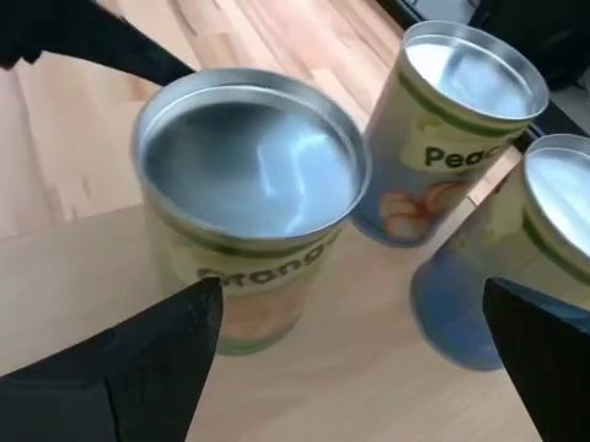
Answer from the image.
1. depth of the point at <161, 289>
Maybe 7.4 inches.
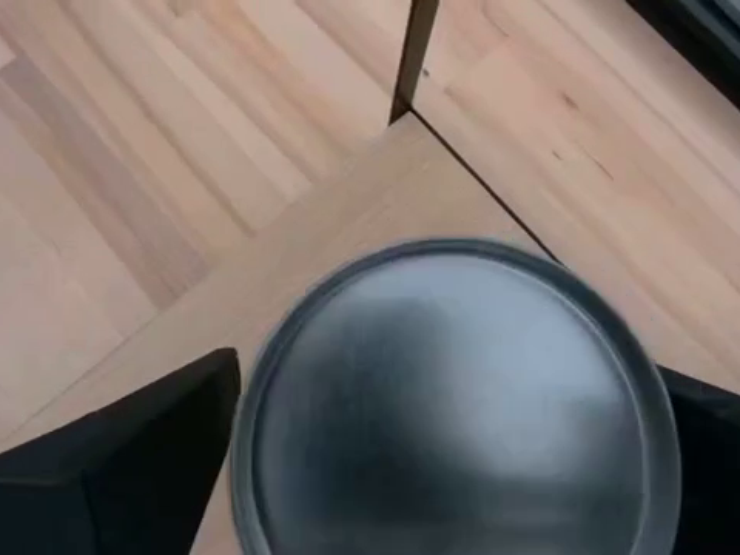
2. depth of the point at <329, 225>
Maybe 7.1 inches.
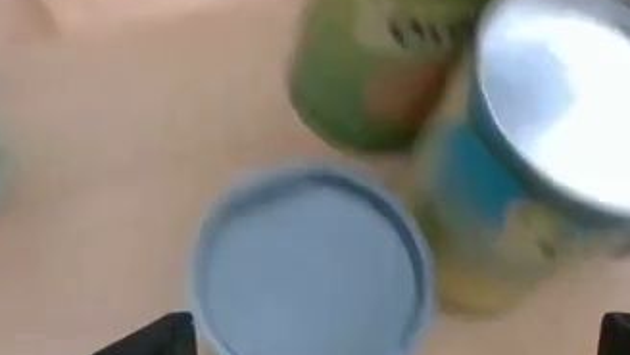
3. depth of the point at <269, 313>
Maybe 6.1 inches.
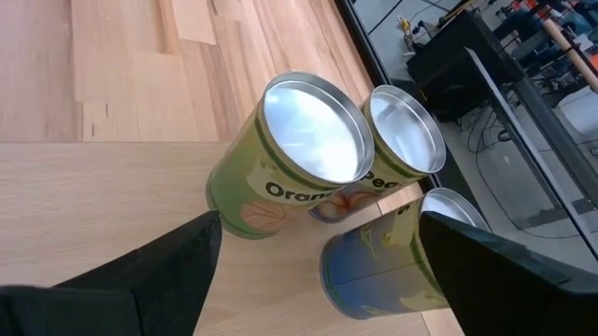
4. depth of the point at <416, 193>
Maybe 16.3 inches.
